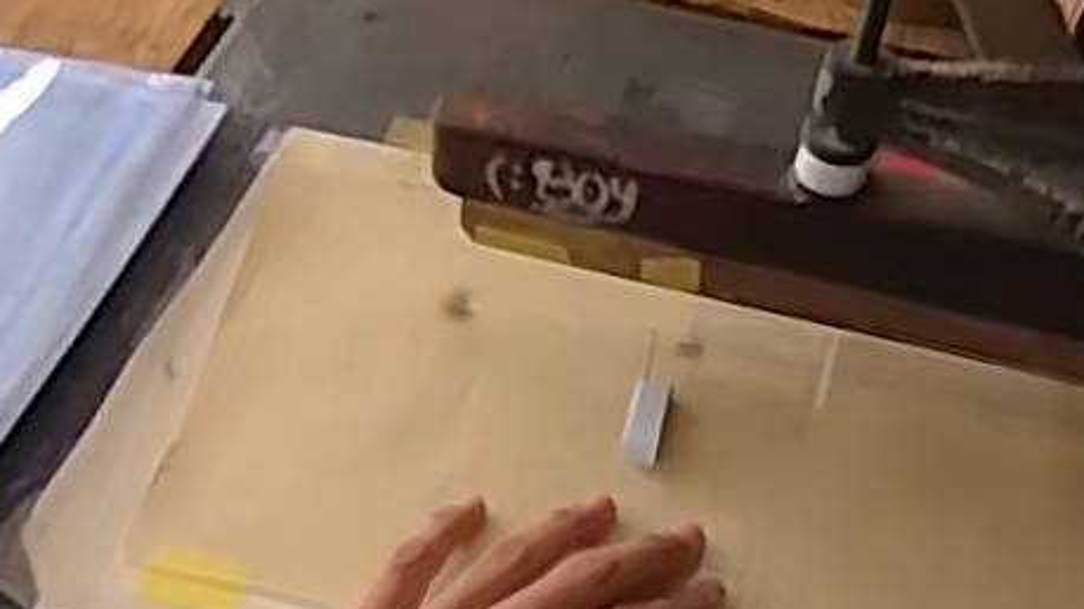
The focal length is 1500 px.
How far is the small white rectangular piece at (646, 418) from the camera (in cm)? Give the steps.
Endpoints: (656, 380), (634, 467)
Physical size ~ 3.0 cm
Size in the image = sqrt((656 - 634)**2 + (467 - 380)**2) = 90 px
Depth = focal length * physical size / size in the image = 1500 * 3.0 / 90 = 50.0 cm
